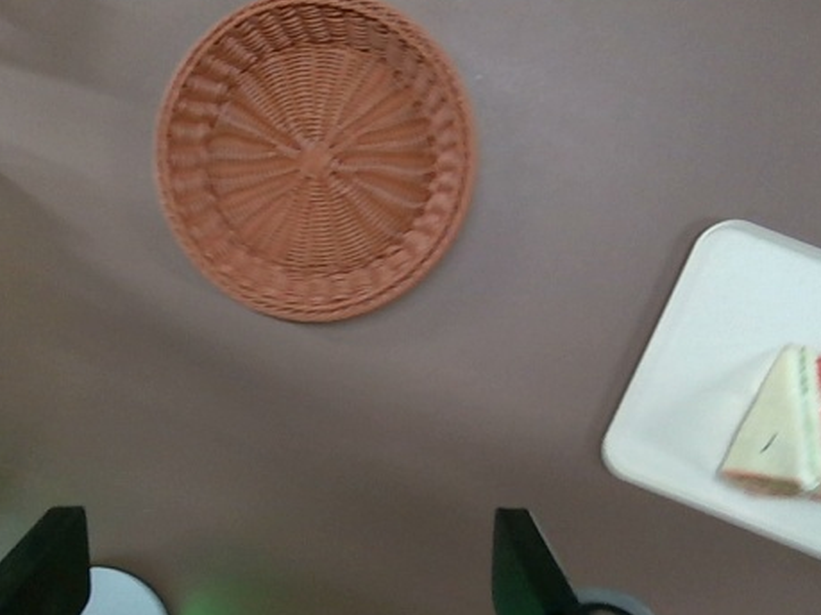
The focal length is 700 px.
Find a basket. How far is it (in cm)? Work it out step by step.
Location: (315, 154)
Opposite edges: (154, 156), (476, 156)
Apparent span = 476 − 154 = 322 px
Actual span ≈ 29.4 cm
Depth = focal length × actual span / apparent span = 700 × 29.4 / 322 = 63.9 cm
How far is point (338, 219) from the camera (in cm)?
67.2
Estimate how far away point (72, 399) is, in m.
0.74
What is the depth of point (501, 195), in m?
0.66
